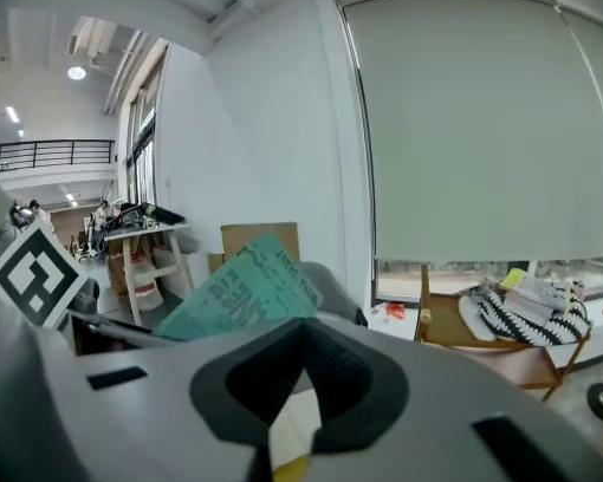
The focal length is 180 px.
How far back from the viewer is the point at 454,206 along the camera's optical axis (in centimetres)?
73.2

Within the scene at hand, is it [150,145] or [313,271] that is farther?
[150,145]

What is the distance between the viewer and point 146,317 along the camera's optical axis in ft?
4.04

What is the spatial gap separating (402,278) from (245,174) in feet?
4.03

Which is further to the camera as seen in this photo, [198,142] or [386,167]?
[198,142]

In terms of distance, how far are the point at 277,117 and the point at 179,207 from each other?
140.3cm

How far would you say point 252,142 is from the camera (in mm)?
1020

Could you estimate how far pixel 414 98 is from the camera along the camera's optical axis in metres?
0.69

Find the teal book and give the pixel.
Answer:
(233, 290)

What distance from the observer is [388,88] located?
73.7cm

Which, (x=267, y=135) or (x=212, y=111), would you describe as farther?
(x=212, y=111)

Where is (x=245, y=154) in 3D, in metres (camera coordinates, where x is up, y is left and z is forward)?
(0.566, 0.370, 1.064)

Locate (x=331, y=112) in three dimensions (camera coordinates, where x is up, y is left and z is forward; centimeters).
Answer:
(64.1, -15.0, 76.2)

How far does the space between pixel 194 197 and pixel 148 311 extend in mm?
1158

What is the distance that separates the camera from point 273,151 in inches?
37.81

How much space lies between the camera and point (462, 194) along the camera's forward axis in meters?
0.70

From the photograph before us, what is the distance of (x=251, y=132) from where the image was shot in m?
1.01

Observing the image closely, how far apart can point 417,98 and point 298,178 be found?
2.625ft
